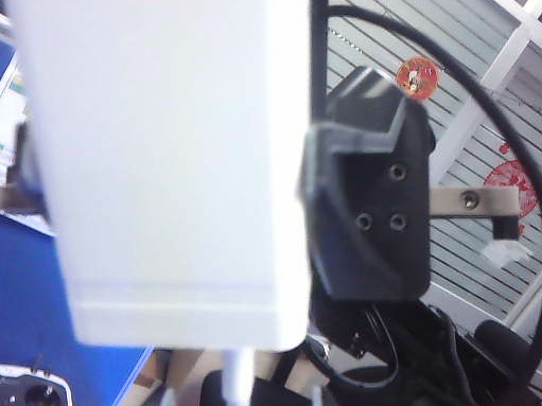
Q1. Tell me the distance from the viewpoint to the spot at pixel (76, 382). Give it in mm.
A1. About 605 mm

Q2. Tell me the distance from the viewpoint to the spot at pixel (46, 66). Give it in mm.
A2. About 73 mm

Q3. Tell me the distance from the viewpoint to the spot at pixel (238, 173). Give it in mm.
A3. About 77 mm

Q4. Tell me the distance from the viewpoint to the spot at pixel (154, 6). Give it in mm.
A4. About 69 mm

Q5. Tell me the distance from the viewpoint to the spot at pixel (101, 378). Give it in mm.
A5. About 616 mm

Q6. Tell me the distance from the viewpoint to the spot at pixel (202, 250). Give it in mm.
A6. About 80 mm

